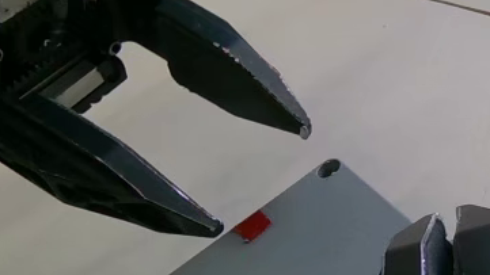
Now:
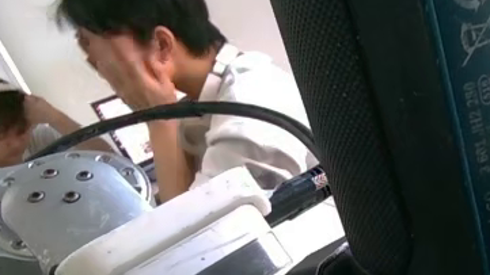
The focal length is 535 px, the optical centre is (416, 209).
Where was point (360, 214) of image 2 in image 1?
moved
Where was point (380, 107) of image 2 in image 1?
out of view
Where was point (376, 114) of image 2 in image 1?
moved
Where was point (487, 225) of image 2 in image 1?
out of view
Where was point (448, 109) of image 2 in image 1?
out of view
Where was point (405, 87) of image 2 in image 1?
out of view
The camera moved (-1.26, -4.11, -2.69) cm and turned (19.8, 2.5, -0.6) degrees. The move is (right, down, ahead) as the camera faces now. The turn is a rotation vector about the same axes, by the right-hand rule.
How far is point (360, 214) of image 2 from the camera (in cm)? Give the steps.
Match in image 1: it moved, so can't triangulate
Depth by eye ≈ 7.0 cm
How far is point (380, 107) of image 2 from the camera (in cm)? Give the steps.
Match in image 1: out of view, so can't triangulate
Depth by eye ≈ 6.2 cm
